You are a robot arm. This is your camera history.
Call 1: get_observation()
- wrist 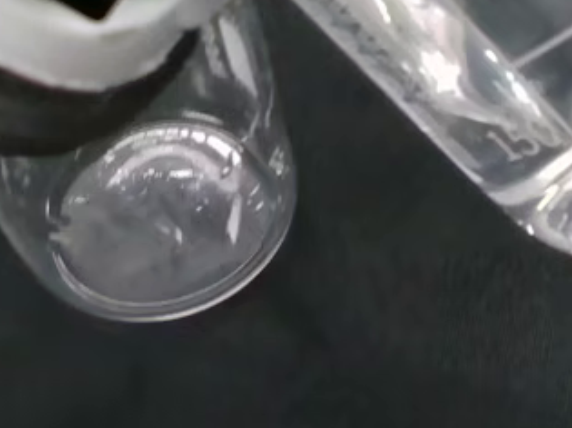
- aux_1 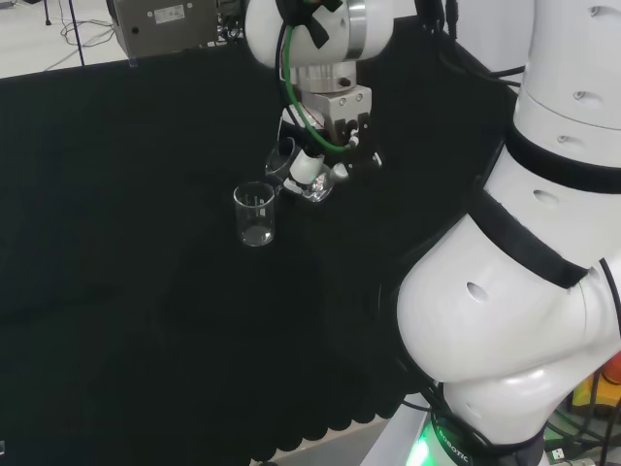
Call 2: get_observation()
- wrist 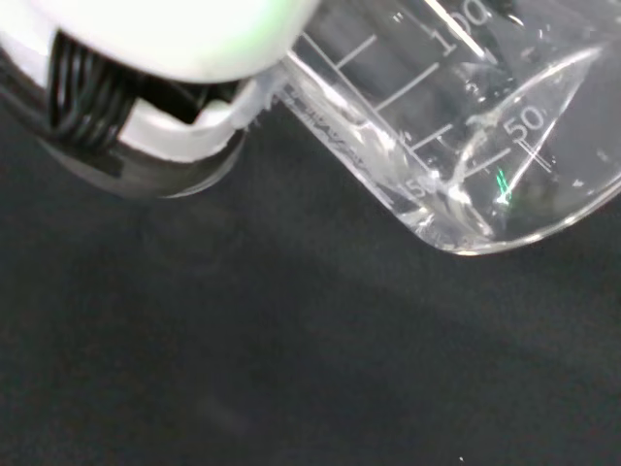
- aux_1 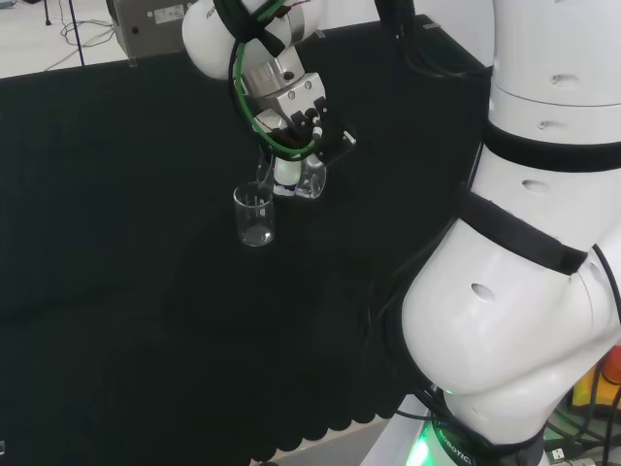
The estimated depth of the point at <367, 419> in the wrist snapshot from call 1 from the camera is 9 inches.
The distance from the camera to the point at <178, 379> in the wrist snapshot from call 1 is 9 inches.
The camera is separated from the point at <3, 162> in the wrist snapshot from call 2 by 9 inches.
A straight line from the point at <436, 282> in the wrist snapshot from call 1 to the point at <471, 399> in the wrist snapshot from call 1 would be 1 inch long.
